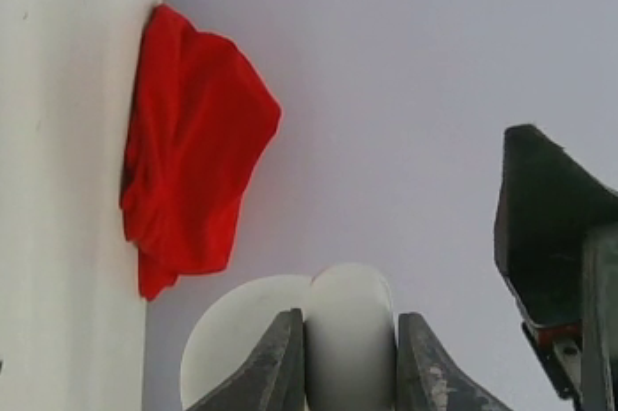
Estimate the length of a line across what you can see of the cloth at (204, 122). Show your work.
Real span: about 24.4 cm
Edges: (182, 274), (217, 34)
Apparent span = sqrt((217 - 182)^2 + (274 - 34)^2) = 243 px
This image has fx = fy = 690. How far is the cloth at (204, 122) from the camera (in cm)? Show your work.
Depth = focal length * real span / apparent span = 690 * 24.4 / 243 = 69.3 cm
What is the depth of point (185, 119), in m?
0.650
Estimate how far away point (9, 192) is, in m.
0.325
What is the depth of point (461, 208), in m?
0.835
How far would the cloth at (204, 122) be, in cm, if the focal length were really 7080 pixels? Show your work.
Depth = focal length * real span / apparent span = 7080 * 24.4 / 243 = 710.9 cm
